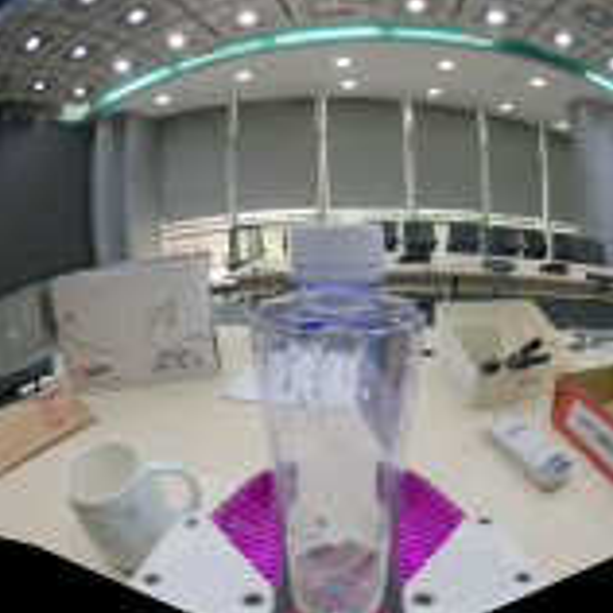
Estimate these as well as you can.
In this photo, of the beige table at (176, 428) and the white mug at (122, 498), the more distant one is the beige table.
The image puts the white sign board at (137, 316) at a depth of 54.2cm.
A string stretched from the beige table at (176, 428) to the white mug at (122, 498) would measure 25.9cm.
